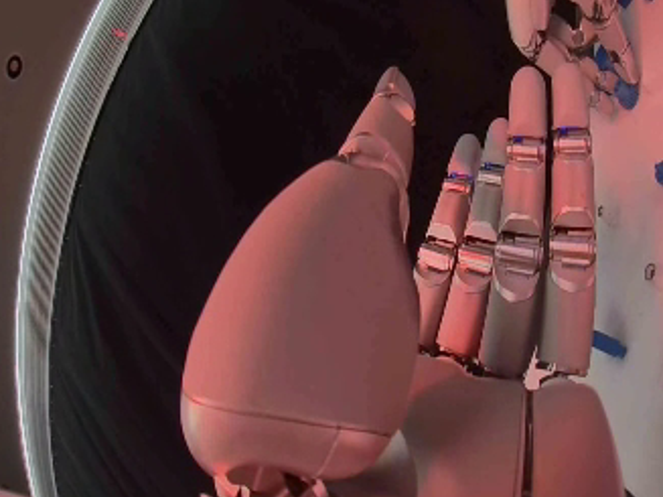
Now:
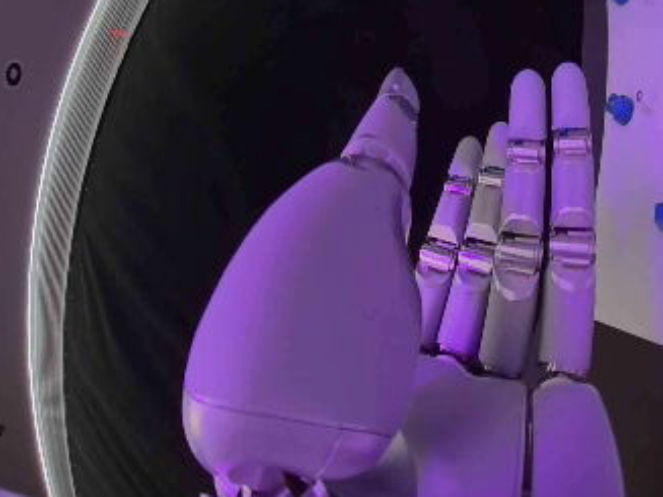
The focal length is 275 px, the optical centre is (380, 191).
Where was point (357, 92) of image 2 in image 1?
[347, 127]
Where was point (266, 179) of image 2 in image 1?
[255, 201]
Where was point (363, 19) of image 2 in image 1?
[358, 53]
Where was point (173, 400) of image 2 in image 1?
[156, 400]
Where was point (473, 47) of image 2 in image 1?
[462, 93]
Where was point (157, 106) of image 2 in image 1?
[153, 111]
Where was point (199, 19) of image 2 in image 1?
[199, 28]
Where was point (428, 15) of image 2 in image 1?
[421, 55]
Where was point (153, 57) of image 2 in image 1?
[151, 60]
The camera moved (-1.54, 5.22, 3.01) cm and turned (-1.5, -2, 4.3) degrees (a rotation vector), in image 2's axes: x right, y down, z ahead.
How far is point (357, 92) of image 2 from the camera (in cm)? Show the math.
Same point in image 1: (347, 127)
Lens distortion: too large to triangulate
Estimated depth ≈ 65.7 cm
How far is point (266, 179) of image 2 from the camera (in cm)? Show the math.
Same point in image 1: (255, 201)
Lens distortion: too large to triangulate
Estimated depth ≈ 66.1 cm
